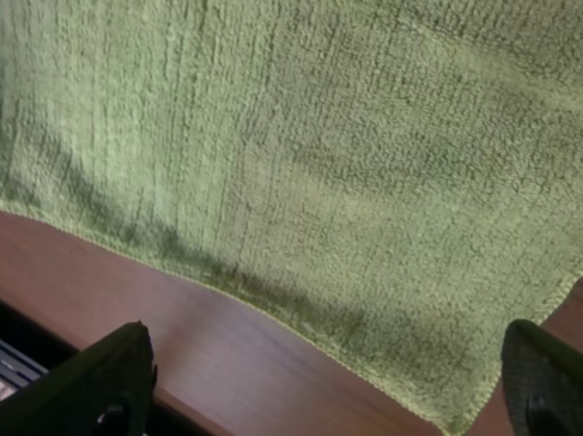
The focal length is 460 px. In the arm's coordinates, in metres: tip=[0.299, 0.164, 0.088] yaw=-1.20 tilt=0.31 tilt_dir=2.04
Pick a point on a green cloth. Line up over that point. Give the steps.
Green cloth: at (364, 127)
Spot straight below the gripper: (400, 171)
Offset right in the picture: about -0.015 m
Offset up in the picture: about 0.017 m
Picture right, in the arm's axes = (cos(yaw), sin(yaw)) = (cos(-1.20), sin(-1.20)) = (0.362, -0.932)
Picture up, in the arm's axes = (-sin(yaw), cos(yaw)) = (0.932, 0.362)
Move = offset right * picture right + offset up * picture up = -0.015 * (0.362, -0.932) + 0.017 * (0.932, 0.362) = (0.010, 0.020) m
New position = tip + move = (0.299, 0.164) + (0.010, 0.020) = (0.309, 0.184) m
Length of the move = sqrt(0.010^2 + 0.020^2) = 0.022 m
Already lined up (within 0.02 m)? 0.022 >= 0.02, so no
